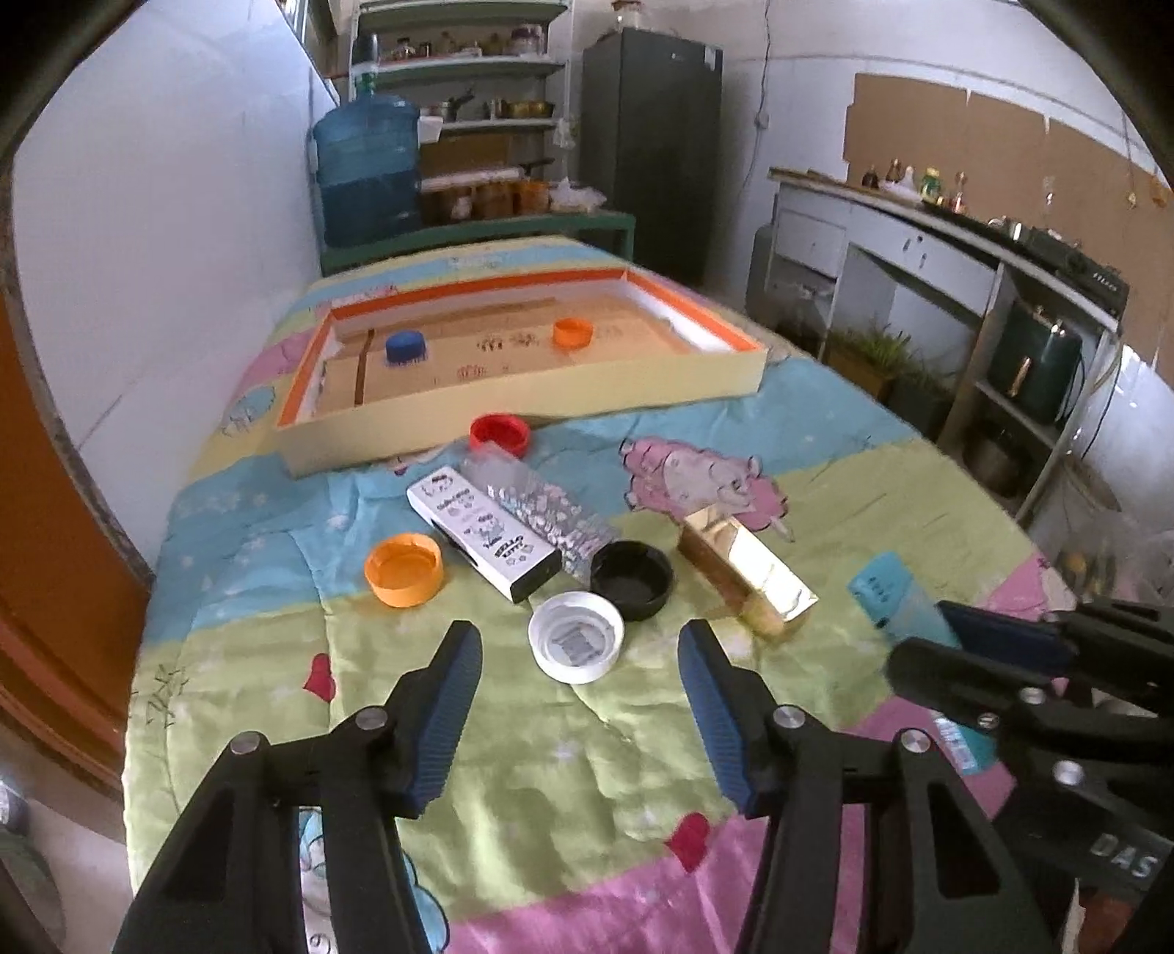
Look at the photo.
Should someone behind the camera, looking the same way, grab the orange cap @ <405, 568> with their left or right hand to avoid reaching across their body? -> left
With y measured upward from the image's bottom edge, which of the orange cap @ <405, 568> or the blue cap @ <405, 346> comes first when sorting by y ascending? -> the orange cap
